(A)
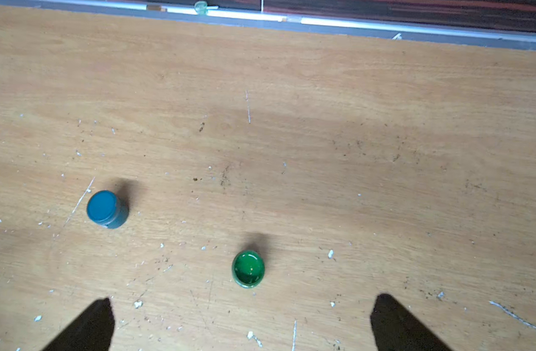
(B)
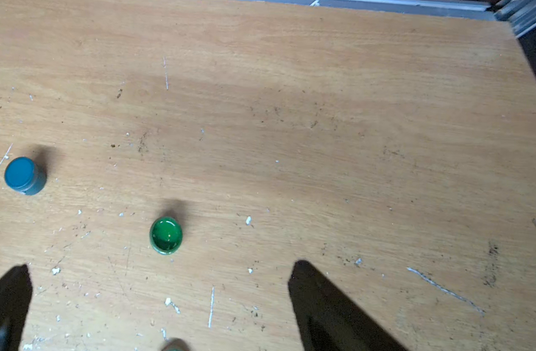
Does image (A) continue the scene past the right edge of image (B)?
no
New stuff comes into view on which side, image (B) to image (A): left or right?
left
